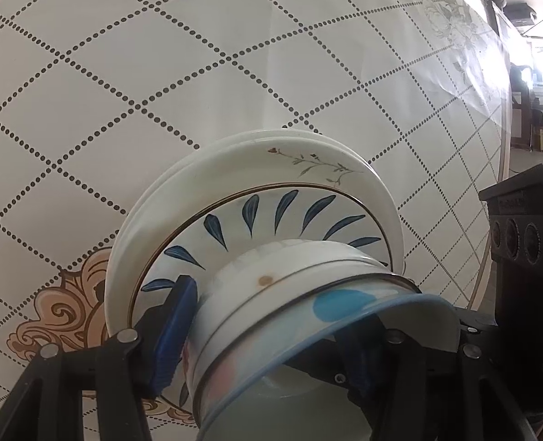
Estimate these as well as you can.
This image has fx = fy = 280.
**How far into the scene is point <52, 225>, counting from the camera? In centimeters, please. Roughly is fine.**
13

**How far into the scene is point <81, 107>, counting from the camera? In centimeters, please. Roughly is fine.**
12

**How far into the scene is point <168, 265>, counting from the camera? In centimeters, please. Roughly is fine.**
13

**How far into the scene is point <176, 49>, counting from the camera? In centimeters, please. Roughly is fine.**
13

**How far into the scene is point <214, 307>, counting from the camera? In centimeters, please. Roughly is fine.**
11

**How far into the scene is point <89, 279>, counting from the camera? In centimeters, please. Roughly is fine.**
15

